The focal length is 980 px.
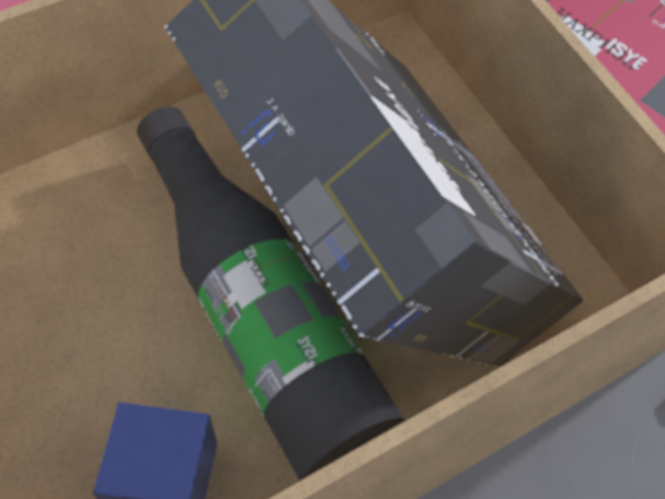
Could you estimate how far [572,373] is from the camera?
1.565 feet

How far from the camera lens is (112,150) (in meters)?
0.620

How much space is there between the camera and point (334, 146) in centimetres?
42.1

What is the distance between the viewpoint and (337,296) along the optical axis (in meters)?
0.408

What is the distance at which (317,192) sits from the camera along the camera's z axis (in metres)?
0.421

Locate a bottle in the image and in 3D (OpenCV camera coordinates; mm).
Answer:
(267, 306), at (-32, 29, 502)

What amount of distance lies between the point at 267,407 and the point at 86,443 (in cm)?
10.4

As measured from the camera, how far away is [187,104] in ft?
2.095

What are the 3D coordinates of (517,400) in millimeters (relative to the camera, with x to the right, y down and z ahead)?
(87, 71, 461)

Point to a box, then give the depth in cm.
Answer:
[368, 169], 41.1 cm

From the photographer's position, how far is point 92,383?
0.545 m

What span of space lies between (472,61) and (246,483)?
297mm

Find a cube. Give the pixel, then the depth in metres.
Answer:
(157,466), 0.477 metres

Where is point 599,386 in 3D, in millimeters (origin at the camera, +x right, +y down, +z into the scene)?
(149, 77, 542)

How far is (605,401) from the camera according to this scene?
54.4cm
